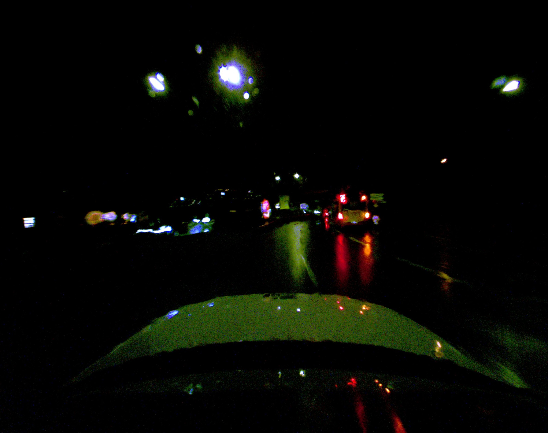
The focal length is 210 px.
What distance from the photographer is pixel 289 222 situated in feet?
151

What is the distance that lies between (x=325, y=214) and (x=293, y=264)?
5124cm

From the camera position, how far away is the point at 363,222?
17.9 metres

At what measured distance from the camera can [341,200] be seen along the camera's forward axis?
18.2 meters

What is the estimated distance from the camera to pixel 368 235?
17.7 m

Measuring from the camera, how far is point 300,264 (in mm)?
6207

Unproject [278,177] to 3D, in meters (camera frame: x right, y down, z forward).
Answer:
(0.23, -8.40, 45.73)

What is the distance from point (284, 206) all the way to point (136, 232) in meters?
30.9

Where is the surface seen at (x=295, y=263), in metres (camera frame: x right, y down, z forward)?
(0.55, 1.47, 6.35)

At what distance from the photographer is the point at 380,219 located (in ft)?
70.3

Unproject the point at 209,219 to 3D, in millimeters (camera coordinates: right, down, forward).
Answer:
(-9519, 610, 28667)

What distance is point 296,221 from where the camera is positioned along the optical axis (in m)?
46.0

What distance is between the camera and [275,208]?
4650 centimetres

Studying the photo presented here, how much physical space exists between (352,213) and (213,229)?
13013mm

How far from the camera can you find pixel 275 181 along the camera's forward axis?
150ft
